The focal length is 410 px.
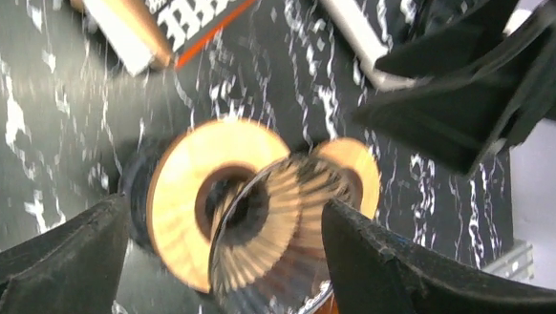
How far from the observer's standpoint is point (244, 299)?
0.256 meters

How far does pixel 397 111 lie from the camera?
0.267 meters

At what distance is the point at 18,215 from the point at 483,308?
328 millimetres

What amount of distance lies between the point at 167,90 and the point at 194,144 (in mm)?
118

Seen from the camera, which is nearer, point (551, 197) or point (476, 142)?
point (476, 142)

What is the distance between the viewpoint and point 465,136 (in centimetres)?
25.5

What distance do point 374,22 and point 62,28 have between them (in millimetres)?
364

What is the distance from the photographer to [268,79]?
429 mm

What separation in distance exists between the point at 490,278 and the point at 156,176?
20.9 cm

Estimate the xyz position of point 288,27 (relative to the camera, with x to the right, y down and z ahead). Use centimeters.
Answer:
(0.9, -13.8, 44.0)

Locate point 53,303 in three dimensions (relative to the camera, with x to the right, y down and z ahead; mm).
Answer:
(-48, 31, 82)

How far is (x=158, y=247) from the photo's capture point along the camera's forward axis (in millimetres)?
255

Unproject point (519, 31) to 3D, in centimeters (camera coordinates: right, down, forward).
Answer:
(11.9, -6.3, 21.9)

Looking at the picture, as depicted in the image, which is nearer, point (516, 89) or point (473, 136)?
point (516, 89)

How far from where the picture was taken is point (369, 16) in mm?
514

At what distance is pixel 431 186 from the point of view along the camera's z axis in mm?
613

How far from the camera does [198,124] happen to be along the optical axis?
38.4cm

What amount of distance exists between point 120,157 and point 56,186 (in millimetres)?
56

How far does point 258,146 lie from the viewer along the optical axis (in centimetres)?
29.7

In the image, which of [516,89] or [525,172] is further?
[525,172]

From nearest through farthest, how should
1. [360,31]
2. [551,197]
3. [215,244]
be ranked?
[215,244] < [360,31] < [551,197]

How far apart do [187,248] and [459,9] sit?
52.4cm

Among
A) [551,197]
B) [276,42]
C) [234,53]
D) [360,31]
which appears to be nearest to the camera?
[234,53]
